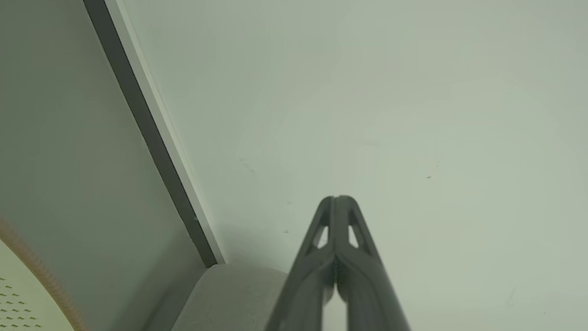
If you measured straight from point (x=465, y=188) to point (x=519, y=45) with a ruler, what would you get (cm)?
I get 28.2 cm.
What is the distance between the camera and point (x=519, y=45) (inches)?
19.8 in or so.
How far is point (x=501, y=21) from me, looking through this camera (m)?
I'd say 0.495 m.
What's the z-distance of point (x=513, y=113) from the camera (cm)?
That's 55.4 cm.
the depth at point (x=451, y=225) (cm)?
Around 68.4 cm.
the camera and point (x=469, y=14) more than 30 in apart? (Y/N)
N.
